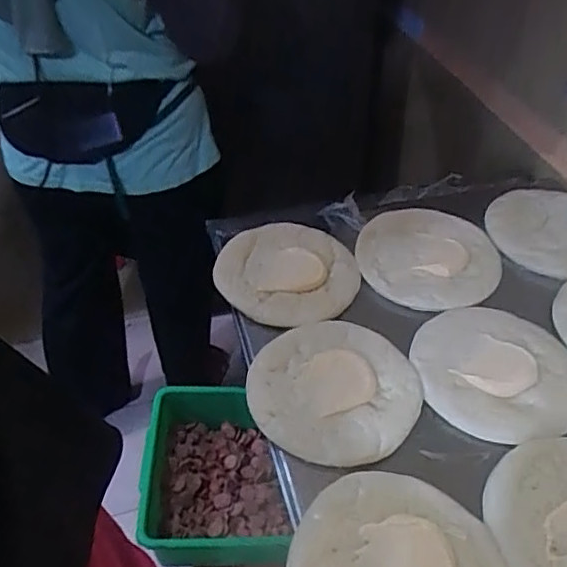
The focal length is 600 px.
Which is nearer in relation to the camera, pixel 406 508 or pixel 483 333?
pixel 406 508

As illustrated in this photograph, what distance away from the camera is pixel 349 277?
84.7 centimetres

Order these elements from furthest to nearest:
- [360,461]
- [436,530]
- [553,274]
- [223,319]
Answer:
[223,319], [553,274], [360,461], [436,530]

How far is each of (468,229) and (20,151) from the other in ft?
2.515

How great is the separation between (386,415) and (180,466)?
0.541m

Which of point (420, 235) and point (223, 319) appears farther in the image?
point (223, 319)

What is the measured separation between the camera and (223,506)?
1035 mm

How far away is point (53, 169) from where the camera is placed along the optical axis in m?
1.040

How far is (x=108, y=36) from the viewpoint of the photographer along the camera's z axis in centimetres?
94.5

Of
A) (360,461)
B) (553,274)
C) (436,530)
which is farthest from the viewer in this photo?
(553,274)

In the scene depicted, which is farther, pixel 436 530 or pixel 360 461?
pixel 360 461

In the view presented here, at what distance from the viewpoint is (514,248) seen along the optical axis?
89.1cm

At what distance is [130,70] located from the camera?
0.998m

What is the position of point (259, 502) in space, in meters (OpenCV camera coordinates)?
(-0.042, 0.388, 1.062)

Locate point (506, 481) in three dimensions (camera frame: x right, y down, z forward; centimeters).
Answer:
(22.9, 20.3, 61.5)

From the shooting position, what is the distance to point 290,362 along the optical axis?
72.5 centimetres

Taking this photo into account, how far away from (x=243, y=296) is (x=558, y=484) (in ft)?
1.413

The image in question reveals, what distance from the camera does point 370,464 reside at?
2.085 ft

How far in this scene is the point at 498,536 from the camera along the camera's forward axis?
577 mm

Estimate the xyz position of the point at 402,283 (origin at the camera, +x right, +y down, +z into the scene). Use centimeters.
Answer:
(16.7, 0.0, 83.5)

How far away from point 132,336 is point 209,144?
0.794 meters

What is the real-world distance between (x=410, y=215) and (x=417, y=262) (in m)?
0.108

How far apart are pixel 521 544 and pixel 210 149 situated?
33.18 inches
